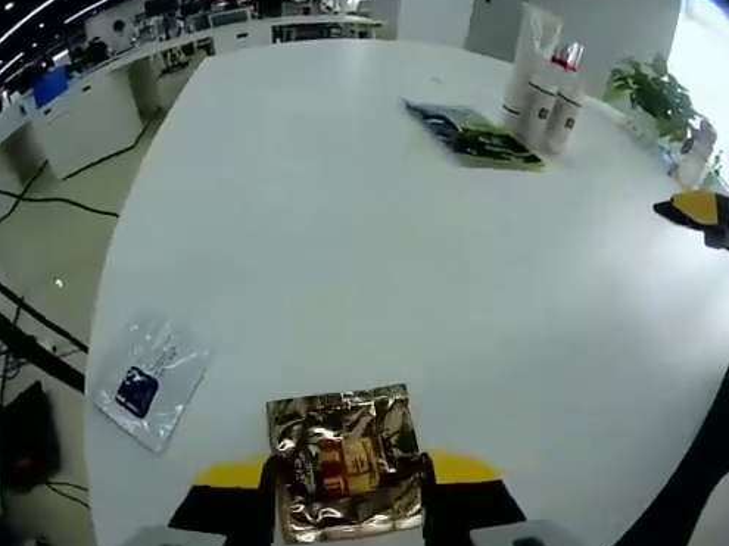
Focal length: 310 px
### What's the z-distance of the point at [417, 177] from the camera? Give it in inches. Leave out the unit.
9.6

### depth from camera for the gold sachet at [348, 464]
Give it in inches. Leave out the unit.
4.3

### Looking at this photo, what's the depth of the white table at [343, 253]? Give it in inches. Leave out the unit.
7.2

